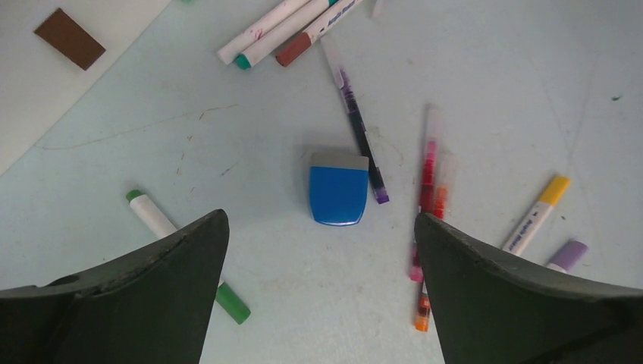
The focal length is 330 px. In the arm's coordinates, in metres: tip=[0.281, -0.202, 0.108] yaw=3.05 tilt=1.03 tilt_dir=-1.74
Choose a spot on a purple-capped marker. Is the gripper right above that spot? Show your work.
Purple-capped marker: at (570, 253)
Where the gripper would land: (303, 225)
Error right in the picture ≈ 0.223 m
Error up in the picture ≈ -0.025 m
Picture right, in the arm's axes = (cos(yaw), sin(yaw)) = (cos(3.05), sin(3.05)) = (-0.996, 0.091)
Picture up, in the arm's axes = (-sin(yaw), cos(yaw)) = (-0.091, -0.996)
Move = error right × picture right + error up × picture up = 0.223 × (-0.996, 0.091) + (-0.025) × (-0.091, -0.996) = (-0.220, 0.045) m
Goal = tip + move = (0.281, -0.202) + (-0.220, 0.045) = (0.061, -0.157) m
Length of the move = √((-0.220)² + 0.045²) = 0.225 m
Lined up (within 0.02 m)? 0.225 ≥ 0.02, so no
